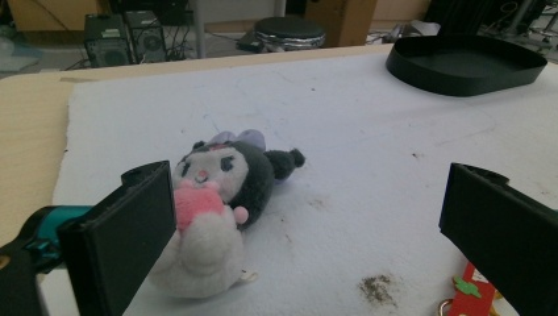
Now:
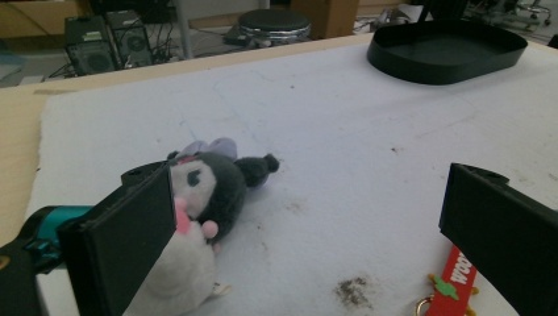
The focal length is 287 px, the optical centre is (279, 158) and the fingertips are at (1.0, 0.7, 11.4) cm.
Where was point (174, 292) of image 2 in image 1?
[208, 271]
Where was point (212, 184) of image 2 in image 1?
[245, 171]
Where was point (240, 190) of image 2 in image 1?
[269, 180]
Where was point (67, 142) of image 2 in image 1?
[93, 127]
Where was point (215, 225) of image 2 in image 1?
[245, 212]
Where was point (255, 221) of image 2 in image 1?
[279, 214]
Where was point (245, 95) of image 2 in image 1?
[267, 94]
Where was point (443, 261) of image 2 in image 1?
[464, 264]
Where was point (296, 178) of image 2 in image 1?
[319, 175]
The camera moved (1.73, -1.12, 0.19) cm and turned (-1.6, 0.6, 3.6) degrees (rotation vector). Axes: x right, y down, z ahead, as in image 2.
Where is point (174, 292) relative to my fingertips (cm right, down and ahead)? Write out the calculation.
Same point in image 1: (208, 271)
Lens distortion: small
With the camera's turn undone = (208, 271) rotated by (1.6, -0.6, -3.6) degrees = (213, 266)
Parallax in x = 213 - 174 = 39 px
Pixels from centre = 213 - 279 = -66 px
Depth = (focal length * move right - pixels from centre * move ahead) / parallax = (287 * 1.73 - (-66) * 0.19) / 39 = (496.51 - (-12.54)) / 39 = 509.05 / 39 = 13.1 cm
Right of the camera = (x - centre x) * depth / focal length = (174 - 279) * 13.1 / 287 = -4.8 cm
Down from the camera = (y - centre y) * depth / focal length = (292 - 158) * 13.1 / 287 = 6.1 cm
From the fingertips = (right, down, depth) - fingertips = (-4.8, 6.1, 13.1) - (1.0, 0.7, 11.4) = (-5.8, 5.4, 1.7) cm
Between the fingers? no
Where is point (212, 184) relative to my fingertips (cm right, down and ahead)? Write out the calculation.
Same point in image 1: (245, 171)
Lens distortion: small
With the camera's turn undone = (245, 171) rotated by (1.6, -0.6, -3.6) degrees = (243, 165)
Parallax in x = 243 - 212 = 31 px
Pixels from centre = 243 - 279 = -36 px
Depth = (focal length * move right - pixels from centre * move ahead) / parallax = (287 * 1.73 - (-36) * 0.19) / 31 = (496.51 - (-6.84)) / 31 = 503.35 / 31 = 16.2 cm
Right of the camera = (x - centre x) * depth / focal length = (212 - 279) * 16.2 / 287 = -3.8 cm
Down from the camera = (y - centre y) * depth / focal length = (184 - 158) * 16.2 / 287 = 1.5 cm
From the fingertips = (right, down, depth) - fingertips = (-3.8, 1.5, 16.2) - (1.0, 0.7, 11.4) = (-4.8, 0.8, 4.8) cm
Between the fingers? no
